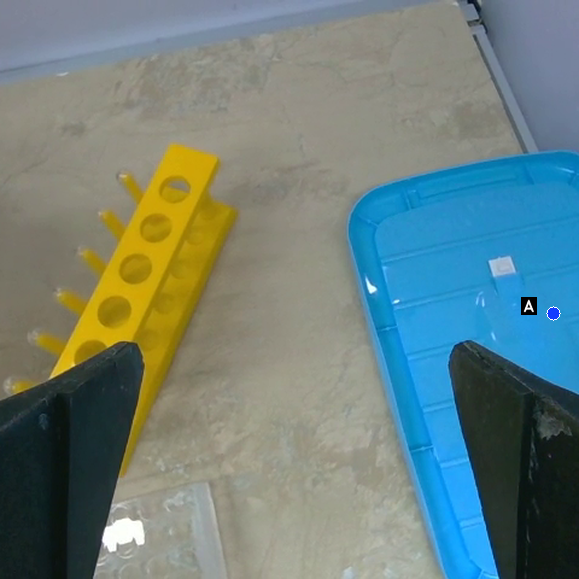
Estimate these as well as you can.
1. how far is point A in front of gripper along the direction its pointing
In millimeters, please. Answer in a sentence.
The gripper's remaining advance to be level with point A is 169 mm.
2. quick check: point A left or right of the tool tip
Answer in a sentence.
The lateral correction needed for point A is to the right.
